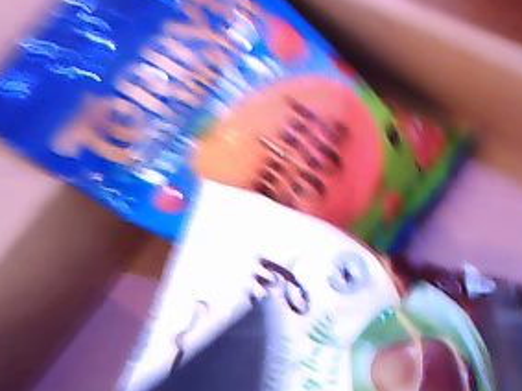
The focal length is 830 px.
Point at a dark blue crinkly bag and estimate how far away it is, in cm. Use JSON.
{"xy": [168, 76], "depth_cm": 26.1}
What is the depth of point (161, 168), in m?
0.256
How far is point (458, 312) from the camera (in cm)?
22.2
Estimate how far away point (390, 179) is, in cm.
26.7
